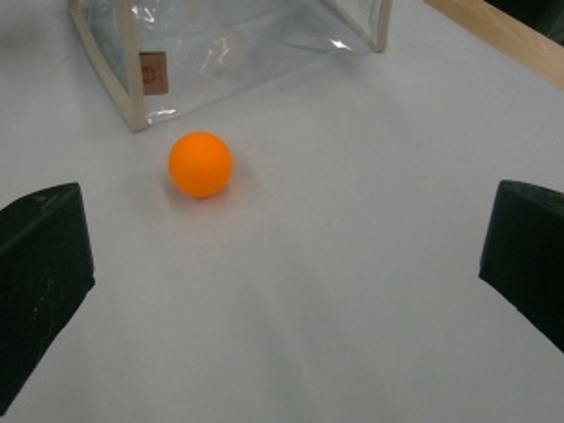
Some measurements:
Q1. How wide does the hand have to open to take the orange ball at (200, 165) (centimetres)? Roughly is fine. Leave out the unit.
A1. 4

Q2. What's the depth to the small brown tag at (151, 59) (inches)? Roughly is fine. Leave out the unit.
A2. 10

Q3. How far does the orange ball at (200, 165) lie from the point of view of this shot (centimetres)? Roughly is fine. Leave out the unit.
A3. 24

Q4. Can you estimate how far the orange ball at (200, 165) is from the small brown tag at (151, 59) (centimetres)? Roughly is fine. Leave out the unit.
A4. 9

